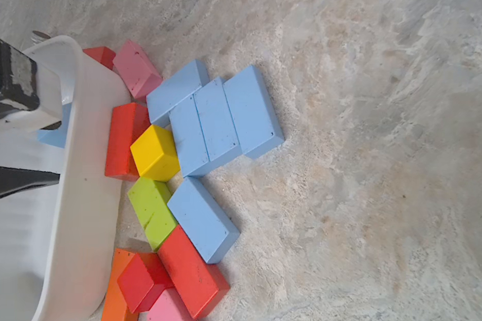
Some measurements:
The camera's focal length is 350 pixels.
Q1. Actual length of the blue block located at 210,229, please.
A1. 0.064 metres

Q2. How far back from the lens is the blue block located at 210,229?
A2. 0.257 metres

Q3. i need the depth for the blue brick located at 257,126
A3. 0.254 metres

